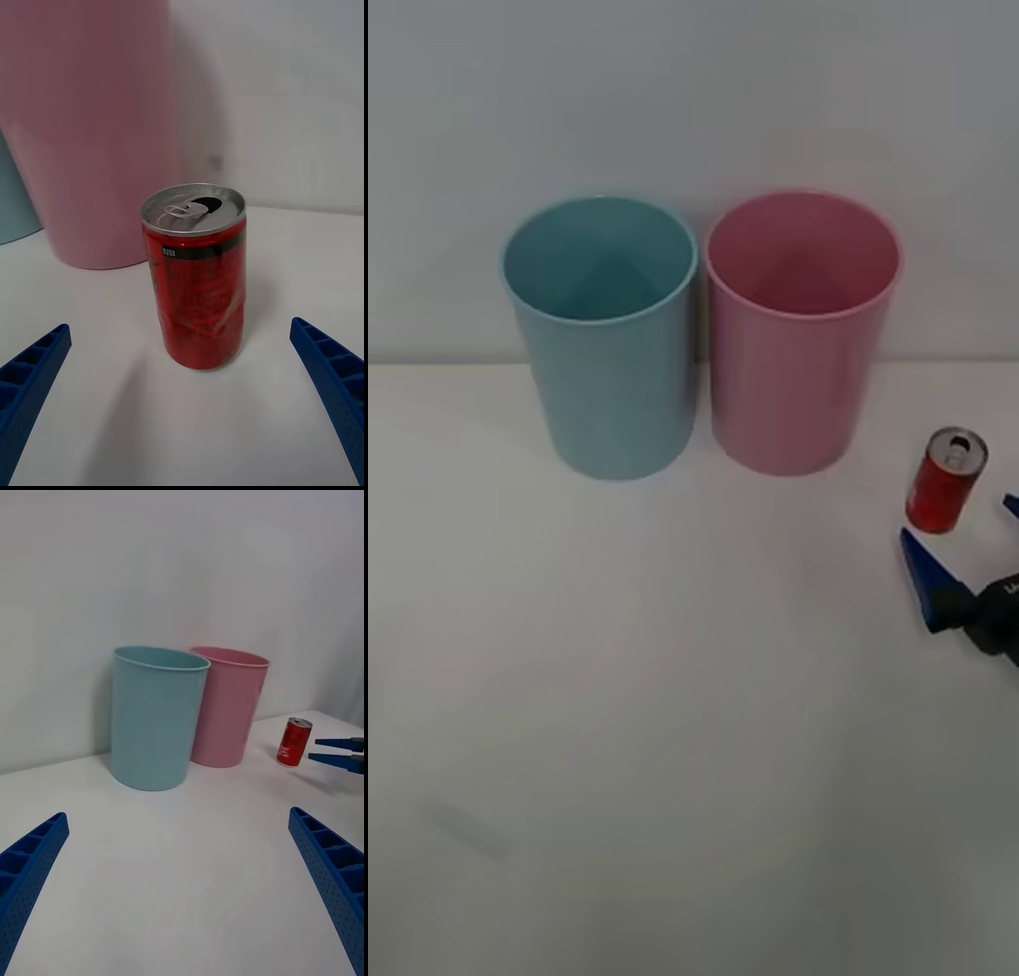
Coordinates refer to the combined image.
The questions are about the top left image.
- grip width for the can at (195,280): 2 inches
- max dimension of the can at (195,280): 4 inches
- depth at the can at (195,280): 6 inches
